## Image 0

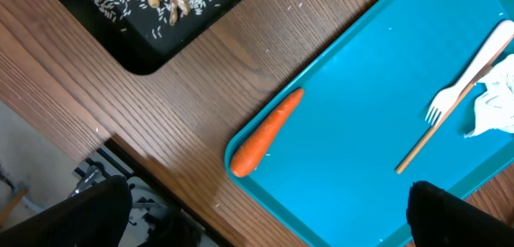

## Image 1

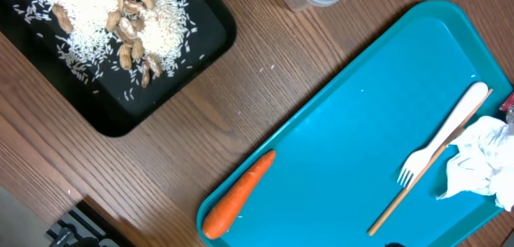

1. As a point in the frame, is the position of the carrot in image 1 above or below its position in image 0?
below
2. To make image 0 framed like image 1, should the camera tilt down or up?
up
